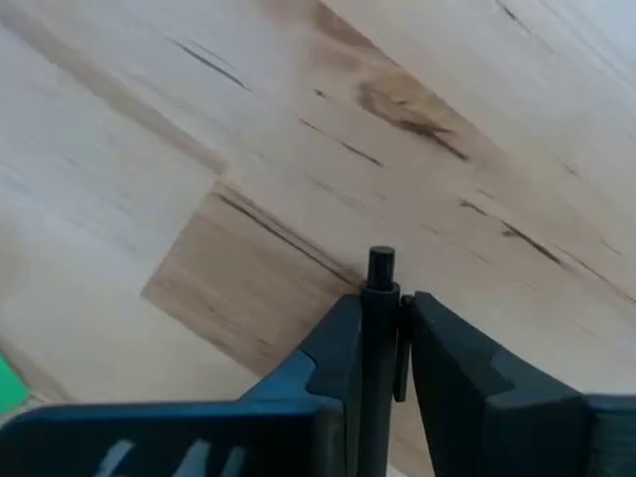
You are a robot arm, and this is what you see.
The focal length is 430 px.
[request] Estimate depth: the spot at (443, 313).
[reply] 90 mm
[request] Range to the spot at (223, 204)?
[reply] 111 mm
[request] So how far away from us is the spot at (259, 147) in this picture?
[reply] 107 mm
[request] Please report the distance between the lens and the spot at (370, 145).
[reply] 105 mm
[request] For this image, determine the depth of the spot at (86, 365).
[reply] 124 mm
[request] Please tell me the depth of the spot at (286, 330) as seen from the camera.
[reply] 117 mm
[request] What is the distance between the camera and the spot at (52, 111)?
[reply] 110 mm
